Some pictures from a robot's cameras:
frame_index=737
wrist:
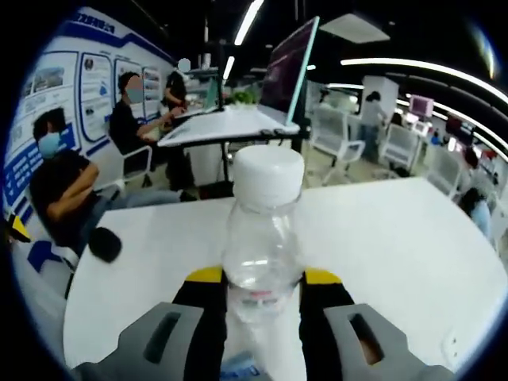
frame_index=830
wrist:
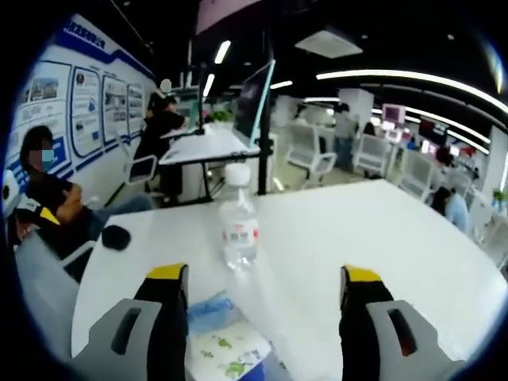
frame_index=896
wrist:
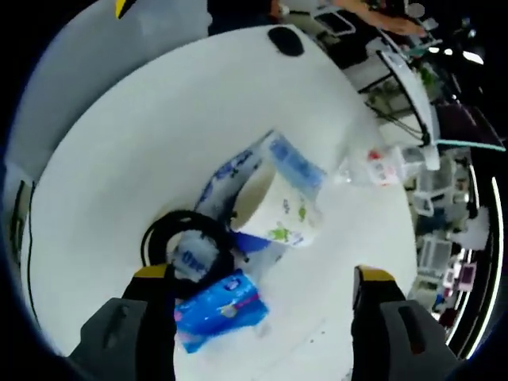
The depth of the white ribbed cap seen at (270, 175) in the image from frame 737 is 0.063m.
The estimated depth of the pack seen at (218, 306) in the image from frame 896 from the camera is 0.157m.
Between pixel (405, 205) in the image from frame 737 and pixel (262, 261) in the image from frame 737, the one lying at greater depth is pixel (405, 205) in the image from frame 737.
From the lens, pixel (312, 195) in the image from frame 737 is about 0.375m away.
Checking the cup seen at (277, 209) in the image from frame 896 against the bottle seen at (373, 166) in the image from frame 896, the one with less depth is the cup.
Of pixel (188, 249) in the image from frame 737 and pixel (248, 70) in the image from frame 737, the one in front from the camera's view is pixel (188, 249) in the image from frame 737.
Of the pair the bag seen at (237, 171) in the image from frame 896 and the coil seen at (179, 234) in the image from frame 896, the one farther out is the bag.
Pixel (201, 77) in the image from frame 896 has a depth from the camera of 0.196m.
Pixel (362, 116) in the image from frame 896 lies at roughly 0.328m from the camera.
